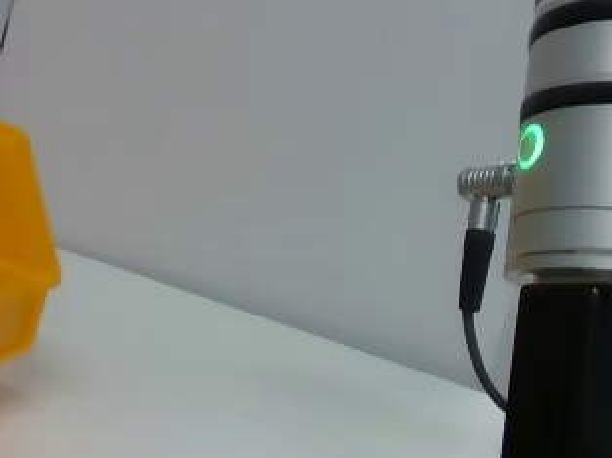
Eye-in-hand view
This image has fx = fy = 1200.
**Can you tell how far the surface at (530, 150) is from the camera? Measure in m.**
Its depth is about 0.304 m.

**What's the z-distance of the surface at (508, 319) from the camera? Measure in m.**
The surface at (508, 319) sits about 0.828 m away.

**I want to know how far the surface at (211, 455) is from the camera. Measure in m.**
Its depth is about 0.551 m.

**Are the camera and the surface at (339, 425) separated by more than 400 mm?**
Yes.

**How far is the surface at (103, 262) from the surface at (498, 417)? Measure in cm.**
approx 30.1 cm

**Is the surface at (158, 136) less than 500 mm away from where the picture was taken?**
No.

